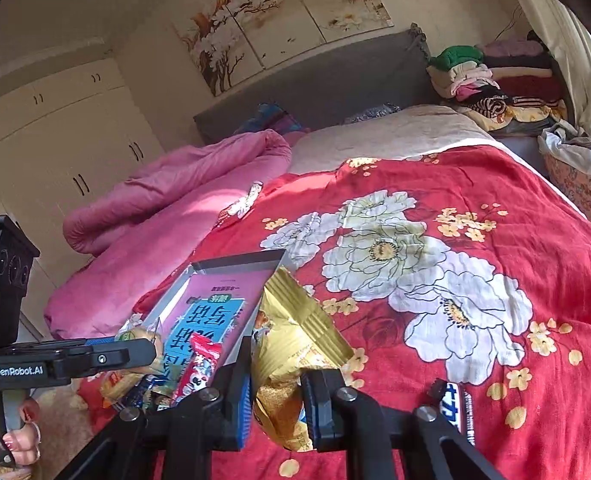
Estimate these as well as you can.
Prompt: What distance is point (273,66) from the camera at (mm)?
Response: 1958 mm

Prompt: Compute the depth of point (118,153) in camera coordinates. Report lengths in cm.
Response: 221.4 cm

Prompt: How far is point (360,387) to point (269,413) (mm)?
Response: 129 mm

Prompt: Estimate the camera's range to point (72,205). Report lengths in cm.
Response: 173.2 cm

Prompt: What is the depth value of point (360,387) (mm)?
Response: 187 mm

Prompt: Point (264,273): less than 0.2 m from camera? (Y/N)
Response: N

